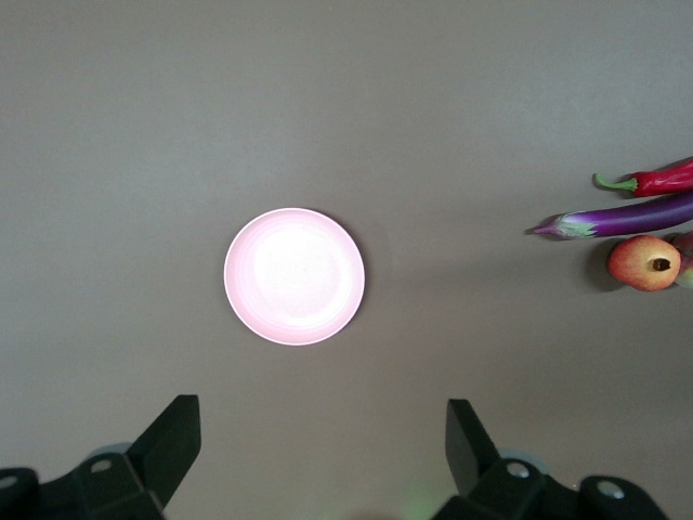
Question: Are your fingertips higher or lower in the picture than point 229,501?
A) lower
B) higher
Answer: B) higher

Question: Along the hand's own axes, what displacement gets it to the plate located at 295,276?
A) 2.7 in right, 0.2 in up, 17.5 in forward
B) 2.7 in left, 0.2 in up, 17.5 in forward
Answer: B) 2.7 in left, 0.2 in up, 17.5 in forward

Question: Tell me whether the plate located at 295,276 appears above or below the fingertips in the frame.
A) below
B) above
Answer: B) above

